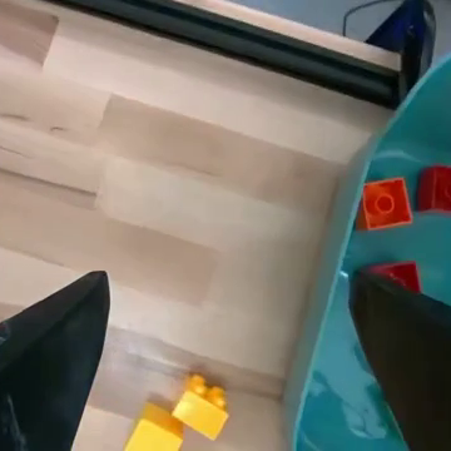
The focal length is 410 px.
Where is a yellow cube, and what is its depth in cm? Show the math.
Pixel: (168, 430)
Opposite edges: (135, 427), (182, 427)
Apparent size = 182 − 135 = 47 px
Real size ≈ 3.1 cm
Depth = focal length × real size ÷ apparent size = 410 × 3.1 ÷ 47 = 27.0 cm
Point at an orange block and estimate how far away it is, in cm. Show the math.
Pixel: (385, 211)
Opposite edges: (378, 182), (385, 227)
Apparent size = √((385 − 378)² + (227 − 182)²) = 46 px
Real size ≈ 3.2 cm
Depth = focal length × real size ÷ apparent size = 410 × 3.2 ÷ 46 = 28.5 cm
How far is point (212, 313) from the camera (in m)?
0.295
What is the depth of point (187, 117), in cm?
30.3
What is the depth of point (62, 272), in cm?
29.3
